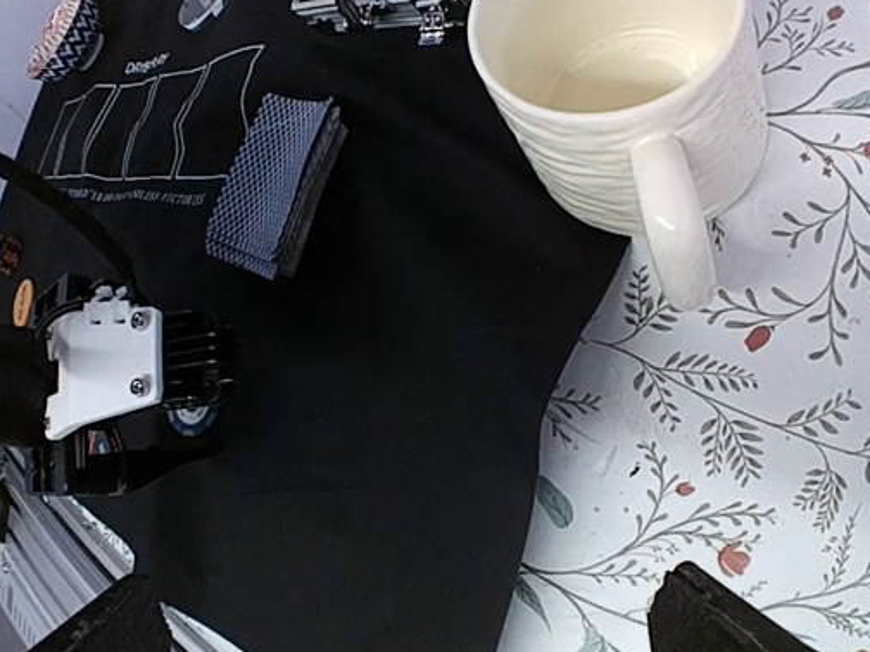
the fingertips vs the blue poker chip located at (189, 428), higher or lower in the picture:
lower
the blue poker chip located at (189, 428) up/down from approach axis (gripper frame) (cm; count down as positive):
9.2
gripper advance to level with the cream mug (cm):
17.9
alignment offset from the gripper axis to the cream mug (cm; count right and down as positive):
[8.6, -9.6]
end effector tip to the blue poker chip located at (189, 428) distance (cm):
22.7
